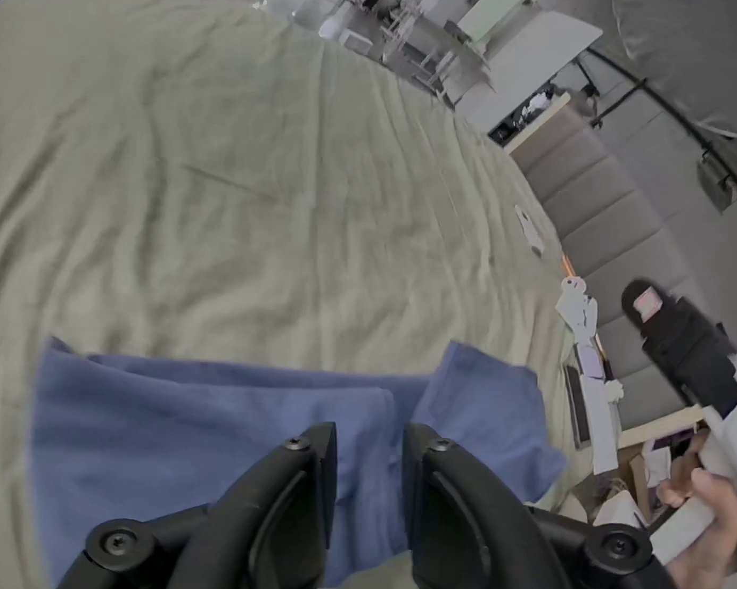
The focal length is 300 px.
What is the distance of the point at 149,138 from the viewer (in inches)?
8.55

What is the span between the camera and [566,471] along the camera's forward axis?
365mm

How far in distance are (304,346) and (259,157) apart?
20.8 centimetres

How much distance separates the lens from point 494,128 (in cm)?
238.2

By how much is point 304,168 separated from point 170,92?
199mm

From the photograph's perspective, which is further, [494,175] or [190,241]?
[494,175]

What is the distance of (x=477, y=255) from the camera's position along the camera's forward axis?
0.471m

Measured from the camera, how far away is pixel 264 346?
20.8cm

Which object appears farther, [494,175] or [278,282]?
[494,175]

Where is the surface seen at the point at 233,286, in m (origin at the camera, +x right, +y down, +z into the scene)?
(-0.101, -0.006, 0.213)

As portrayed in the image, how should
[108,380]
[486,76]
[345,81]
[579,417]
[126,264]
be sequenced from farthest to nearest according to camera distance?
[486,76] > [345,81] > [579,417] > [126,264] > [108,380]

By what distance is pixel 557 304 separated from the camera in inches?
24.03

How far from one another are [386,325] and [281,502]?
22.7 cm

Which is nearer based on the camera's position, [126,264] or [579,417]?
[126,264]

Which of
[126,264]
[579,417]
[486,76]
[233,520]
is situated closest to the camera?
[233,520]

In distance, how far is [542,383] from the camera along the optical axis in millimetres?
415

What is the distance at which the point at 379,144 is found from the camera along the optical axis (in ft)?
1.501

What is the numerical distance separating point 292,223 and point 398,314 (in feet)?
0.449

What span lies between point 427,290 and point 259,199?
0.210m

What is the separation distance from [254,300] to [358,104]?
466 millimetres

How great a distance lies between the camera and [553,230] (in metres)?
0.872

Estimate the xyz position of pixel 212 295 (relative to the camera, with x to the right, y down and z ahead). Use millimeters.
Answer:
(-113, 0, 201)

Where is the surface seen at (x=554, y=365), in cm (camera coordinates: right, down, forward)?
(33.2, 12.7, 46.9)
